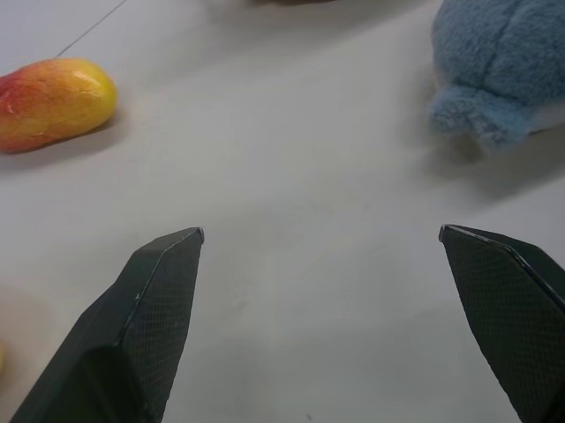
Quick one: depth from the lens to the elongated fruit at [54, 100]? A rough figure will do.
approx. 20 centimeters
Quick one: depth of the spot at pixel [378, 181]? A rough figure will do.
approx. 15 centimeters
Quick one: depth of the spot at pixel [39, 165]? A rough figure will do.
approx. 21 centimeters
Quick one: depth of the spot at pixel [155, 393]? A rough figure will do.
approx. 7 centimeters
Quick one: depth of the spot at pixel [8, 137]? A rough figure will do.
approx. 22 centimeters
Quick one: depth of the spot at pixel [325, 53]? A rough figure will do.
approx. 21 centimeters
